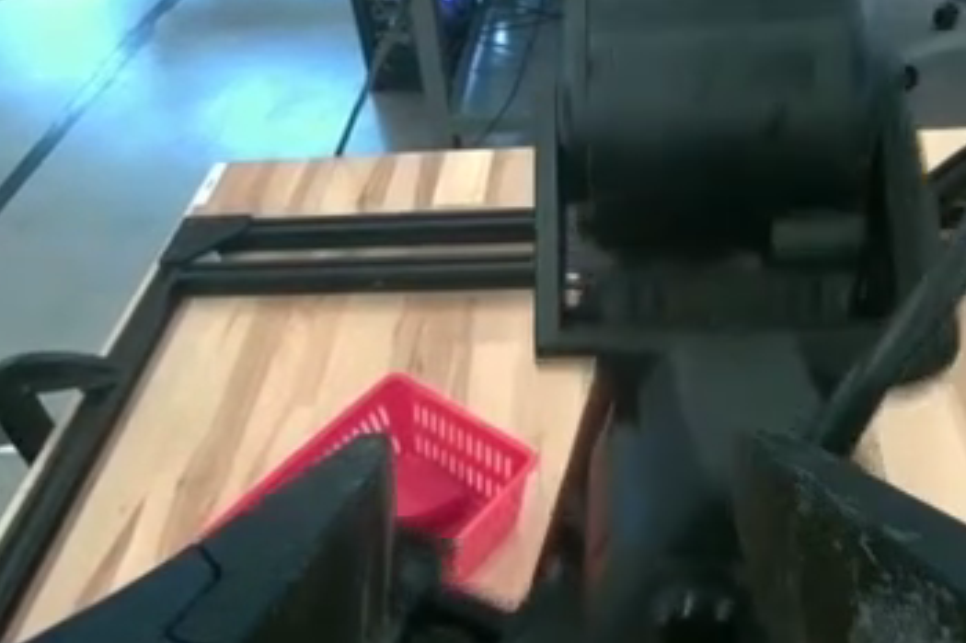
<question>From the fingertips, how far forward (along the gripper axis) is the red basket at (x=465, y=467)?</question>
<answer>14.4 inches</answer>
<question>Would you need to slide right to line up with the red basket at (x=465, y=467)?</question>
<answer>no</answer>
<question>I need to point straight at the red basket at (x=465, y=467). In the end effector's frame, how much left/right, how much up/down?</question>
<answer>left by 1.1 inches and down by 8.1 inches</answer>
